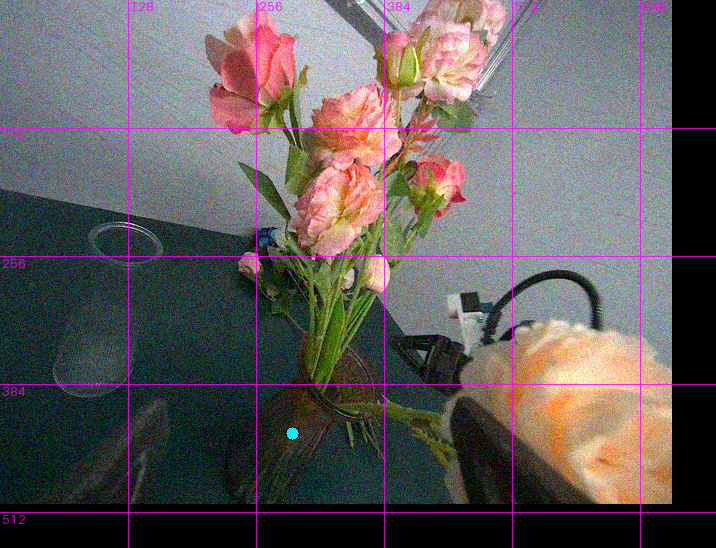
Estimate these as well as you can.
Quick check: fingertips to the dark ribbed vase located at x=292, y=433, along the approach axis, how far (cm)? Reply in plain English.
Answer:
The remaining forward travel before the fingers are even with the dark ribbed vase located at x=292, y=433 is 13.1cm.
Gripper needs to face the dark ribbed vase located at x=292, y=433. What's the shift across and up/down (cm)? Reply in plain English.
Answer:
For the TCP to aim directly at the dark ribbed vase located at x=292, y=433, the required in-plane correction is 1.3cm left and 20.7cm down.
